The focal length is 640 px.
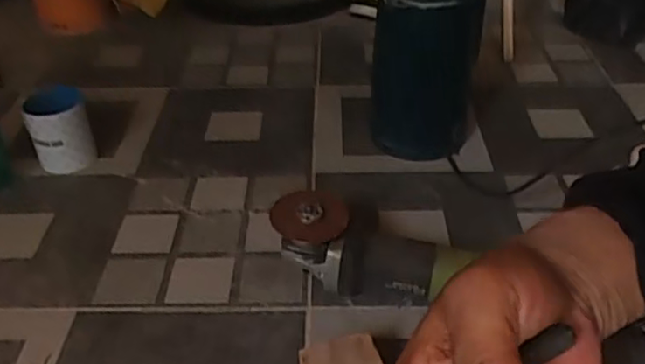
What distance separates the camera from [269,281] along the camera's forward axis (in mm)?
739

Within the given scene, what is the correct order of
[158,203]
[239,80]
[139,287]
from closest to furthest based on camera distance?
[139,287]
[158,203]
[239,80]

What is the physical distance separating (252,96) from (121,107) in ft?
0.803

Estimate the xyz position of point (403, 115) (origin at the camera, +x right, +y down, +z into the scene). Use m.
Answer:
(0.133, -0.110, 1.059)

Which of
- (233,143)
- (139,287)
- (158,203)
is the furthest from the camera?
(233,143)

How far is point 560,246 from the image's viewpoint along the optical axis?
1.013ft

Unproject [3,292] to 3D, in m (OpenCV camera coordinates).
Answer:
(-0.385, 0.133, 0.774)

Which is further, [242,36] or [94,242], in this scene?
[242,36]

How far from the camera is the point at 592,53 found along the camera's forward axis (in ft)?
3.973

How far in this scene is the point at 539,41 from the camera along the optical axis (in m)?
1.210

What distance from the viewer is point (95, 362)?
661 millimetres

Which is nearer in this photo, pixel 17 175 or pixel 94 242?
pixel 94 242

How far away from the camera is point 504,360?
0.229 meters

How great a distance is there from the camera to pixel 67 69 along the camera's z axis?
1363 millimetres

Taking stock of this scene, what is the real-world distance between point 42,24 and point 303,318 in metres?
1.168

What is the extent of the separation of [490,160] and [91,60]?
871 mm

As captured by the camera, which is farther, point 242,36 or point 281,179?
point 242,36

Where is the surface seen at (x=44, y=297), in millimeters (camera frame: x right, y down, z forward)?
(-327, 136, 752)

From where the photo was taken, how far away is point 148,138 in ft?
3.207

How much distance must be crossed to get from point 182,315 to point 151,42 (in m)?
0.718

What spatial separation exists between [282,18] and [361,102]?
0.461 metres

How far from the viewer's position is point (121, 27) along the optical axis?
1.342m

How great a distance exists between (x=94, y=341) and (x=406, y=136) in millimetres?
622
